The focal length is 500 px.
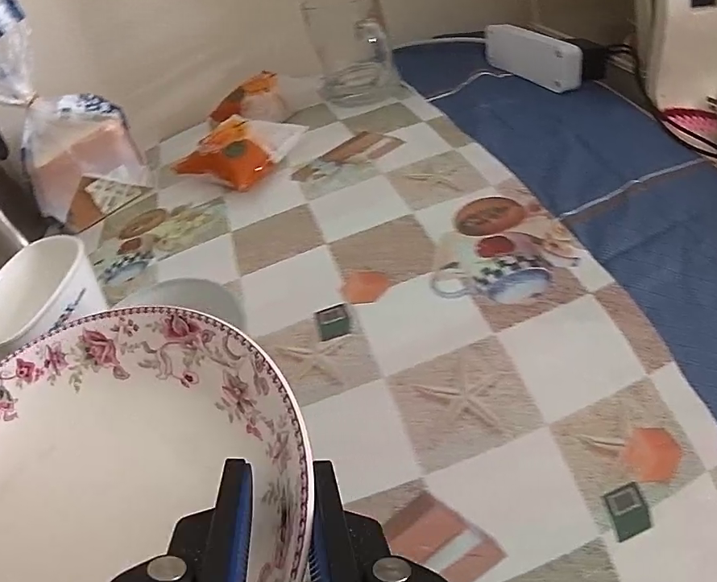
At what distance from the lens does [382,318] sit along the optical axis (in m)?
0.293

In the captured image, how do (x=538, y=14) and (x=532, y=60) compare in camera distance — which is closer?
(x=532, y=60)

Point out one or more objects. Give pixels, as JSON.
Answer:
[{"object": "glass mug", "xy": [351, 43]}]

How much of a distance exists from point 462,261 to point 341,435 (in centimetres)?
13.6

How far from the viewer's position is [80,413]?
166mm

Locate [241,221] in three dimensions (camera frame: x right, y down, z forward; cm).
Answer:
(-9.5, -5.8, 39.8)

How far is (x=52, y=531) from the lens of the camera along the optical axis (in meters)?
0.135

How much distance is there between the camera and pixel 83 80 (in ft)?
1.631

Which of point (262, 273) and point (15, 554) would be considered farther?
point (262, 273)

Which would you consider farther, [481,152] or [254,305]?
[481,152]

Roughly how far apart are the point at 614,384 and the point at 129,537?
231 mm

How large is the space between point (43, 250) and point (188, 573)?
0.368 m

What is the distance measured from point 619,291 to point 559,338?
5.4 centimetres

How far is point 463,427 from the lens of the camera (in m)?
0.233

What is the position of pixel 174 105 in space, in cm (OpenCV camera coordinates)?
(-22.1, -23.9, 56.1)

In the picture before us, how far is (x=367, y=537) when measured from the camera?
88mm

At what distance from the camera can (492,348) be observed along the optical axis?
0.856 feet

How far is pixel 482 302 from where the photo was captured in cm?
28.6
